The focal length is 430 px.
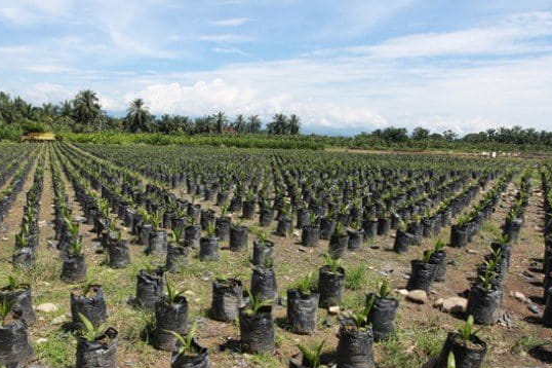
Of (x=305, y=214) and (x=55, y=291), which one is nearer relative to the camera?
(x=55, y=291)

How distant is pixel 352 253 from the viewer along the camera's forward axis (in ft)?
30.9

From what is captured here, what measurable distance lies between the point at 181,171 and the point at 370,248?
13.9 meters

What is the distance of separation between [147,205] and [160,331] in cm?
810

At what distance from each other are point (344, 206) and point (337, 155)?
2753cm

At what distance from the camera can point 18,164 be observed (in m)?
23.2

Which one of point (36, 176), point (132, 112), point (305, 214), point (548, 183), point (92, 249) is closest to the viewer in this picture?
point (92, 249)

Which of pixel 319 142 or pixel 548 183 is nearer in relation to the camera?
pixel 548 183

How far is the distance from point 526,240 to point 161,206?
9.59m

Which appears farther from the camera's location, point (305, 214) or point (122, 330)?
point (305, 214)

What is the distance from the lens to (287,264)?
836 cm

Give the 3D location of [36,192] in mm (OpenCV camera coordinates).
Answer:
(-7702, 274, 13124)

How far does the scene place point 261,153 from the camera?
4220 centimetres

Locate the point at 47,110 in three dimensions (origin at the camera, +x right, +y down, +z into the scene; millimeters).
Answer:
(-41987, -13515, 75973)

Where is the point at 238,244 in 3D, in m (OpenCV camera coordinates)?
(-0.81, 1.28, 9.04)

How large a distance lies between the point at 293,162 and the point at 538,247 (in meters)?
20.3

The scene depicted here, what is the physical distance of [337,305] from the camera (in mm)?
6207

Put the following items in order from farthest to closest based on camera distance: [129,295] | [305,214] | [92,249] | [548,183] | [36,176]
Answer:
[548,183]
[36,176]
[305,214]
[92,249]
[129,295]

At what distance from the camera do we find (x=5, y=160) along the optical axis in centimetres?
2441

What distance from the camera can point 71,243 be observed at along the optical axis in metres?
6.84

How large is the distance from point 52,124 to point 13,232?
2369 inches

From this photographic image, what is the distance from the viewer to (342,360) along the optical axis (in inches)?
180

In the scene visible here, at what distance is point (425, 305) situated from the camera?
6.67m
